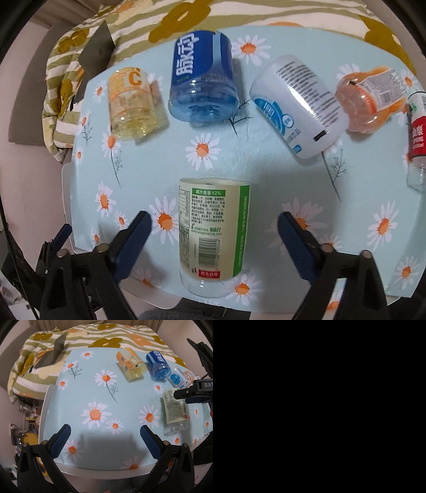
Can you estimate how far the bench at (x=82, y=394) is from the surface at (x=85, y=370)?
[a] 131 millimetres [b] 79 millimetres
b
Can you estimate how far the surface at (x=69, y=360) is from the surface at (x=82, y=463)?
[a] 312 millimetres [b] 612 millimetres
a
Can you estimate how far the surface at (x=107, y=440) is from the surface at (x=124, y=421)?
[a] 128 millimetres [b] 27 millimetres [c] 58 millimetres [d] 281 millimetres
c
Can you estimate how far the surface at (x=133, y=368) is from the surface at (x=116, y=400)?
[a] 88 millimetres [b] 192 millimetres
a
What's the distance to the bench at (x=82, y=394) from the camera position?
[a] 43 millimetres [b] 428 millimetres [c] 200 millimetres [d] 93 millimetres
c
